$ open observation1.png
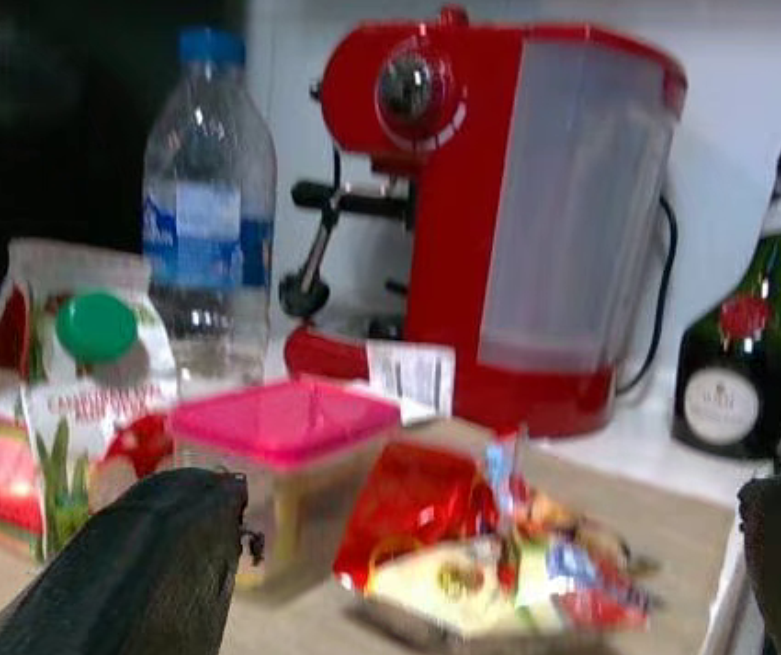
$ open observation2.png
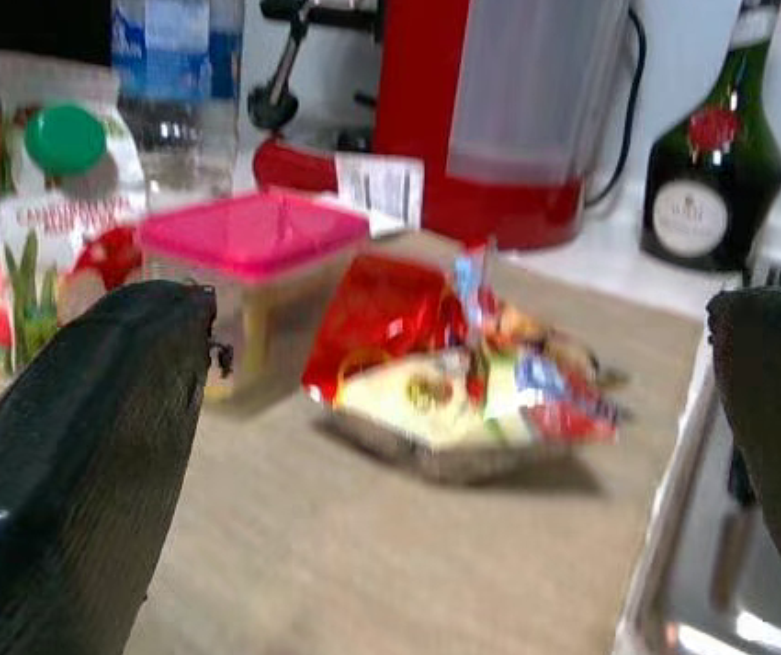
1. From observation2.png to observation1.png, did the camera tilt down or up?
up
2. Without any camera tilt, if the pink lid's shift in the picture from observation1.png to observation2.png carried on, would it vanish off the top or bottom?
top
